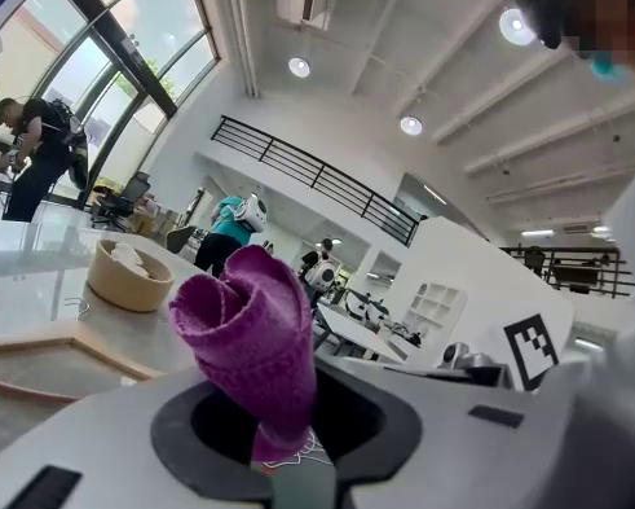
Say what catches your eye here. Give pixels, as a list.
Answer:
- pinched purple cloth [252,346]

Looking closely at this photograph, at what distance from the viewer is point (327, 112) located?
4.968 metres

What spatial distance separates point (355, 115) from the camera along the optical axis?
510.8 cm

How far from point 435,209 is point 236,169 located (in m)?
6.449

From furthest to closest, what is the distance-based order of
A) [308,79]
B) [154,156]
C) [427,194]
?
[427,194] → [308,79] → [154,156]

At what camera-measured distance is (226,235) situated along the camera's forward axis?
6.136 ft

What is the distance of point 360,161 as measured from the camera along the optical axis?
516.8cm

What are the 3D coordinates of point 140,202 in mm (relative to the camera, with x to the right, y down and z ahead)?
(-3412, -1064, 2806)

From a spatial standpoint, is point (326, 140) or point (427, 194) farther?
point (427, 194)

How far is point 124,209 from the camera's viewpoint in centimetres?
210.3

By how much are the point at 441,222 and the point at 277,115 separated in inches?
200.28

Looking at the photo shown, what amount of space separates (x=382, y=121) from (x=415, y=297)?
16.488ft

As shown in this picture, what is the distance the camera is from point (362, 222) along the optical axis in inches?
200.31

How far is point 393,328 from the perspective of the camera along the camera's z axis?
3347 mm

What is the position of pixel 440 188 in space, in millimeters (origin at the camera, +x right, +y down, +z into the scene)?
(3911, -2047, 5700)

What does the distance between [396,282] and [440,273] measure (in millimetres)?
1314

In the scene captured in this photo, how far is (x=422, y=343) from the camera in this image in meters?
3.126

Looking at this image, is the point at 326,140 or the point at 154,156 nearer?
the point at 154,156
